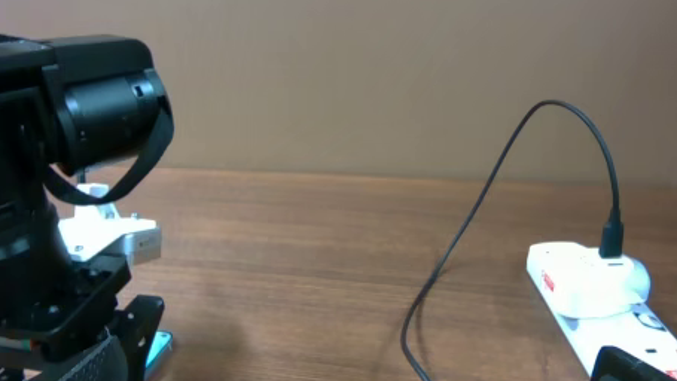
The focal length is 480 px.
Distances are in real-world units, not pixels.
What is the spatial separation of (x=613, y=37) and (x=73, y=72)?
0.537 m

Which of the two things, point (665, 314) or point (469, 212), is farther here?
point (469, 212)

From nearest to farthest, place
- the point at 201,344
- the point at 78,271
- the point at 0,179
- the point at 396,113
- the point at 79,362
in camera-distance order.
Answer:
1. the point at 79,362
2. the point at 0,179
3. the point at 78,271
4. the point at 201,344
5. the point at 396,113

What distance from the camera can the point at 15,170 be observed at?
230mm

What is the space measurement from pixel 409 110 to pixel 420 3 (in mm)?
128

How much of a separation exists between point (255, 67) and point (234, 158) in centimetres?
13.6

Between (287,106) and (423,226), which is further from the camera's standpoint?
(287,106)

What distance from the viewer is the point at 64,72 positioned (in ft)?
0.781

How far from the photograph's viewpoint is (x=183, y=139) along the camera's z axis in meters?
0.694

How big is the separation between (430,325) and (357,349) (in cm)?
6.3

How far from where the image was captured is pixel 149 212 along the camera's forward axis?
22.80 inches

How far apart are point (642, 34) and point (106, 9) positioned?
0.649 meters

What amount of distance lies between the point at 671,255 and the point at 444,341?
0.262m

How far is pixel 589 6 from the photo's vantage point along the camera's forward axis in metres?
0.518

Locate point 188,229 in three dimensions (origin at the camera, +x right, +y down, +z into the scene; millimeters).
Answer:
(-164, 43, 537)

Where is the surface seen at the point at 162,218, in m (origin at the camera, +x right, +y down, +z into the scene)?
(-0.202, 0.032, 0.566)

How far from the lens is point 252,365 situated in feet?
1.147

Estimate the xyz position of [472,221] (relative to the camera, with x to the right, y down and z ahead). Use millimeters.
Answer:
(148, 33, 526)

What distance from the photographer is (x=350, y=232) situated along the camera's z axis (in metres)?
0.514

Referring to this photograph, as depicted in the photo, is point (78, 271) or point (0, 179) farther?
point (78, 271)

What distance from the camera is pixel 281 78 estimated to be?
624mm

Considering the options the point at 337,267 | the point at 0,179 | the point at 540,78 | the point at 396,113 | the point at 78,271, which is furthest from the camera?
the point at 396,113

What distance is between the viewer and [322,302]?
411 millimetres
